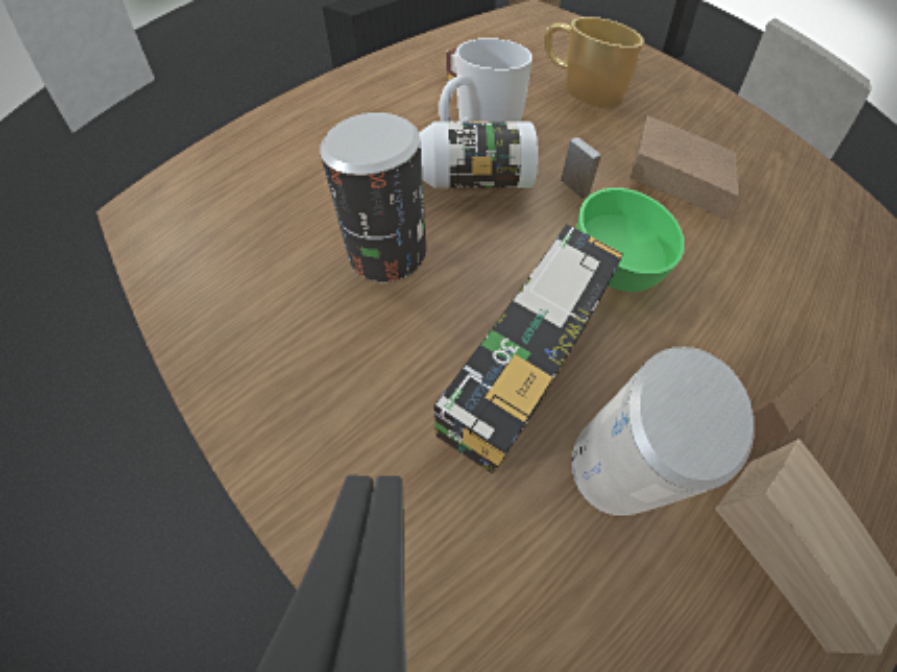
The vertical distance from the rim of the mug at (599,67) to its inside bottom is 90 millimeters.
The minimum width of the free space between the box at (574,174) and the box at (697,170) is 60 millimeters.
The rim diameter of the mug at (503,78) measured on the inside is 72 millimeters.
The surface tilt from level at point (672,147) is 0 deg.
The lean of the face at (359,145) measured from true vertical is 90 deg.
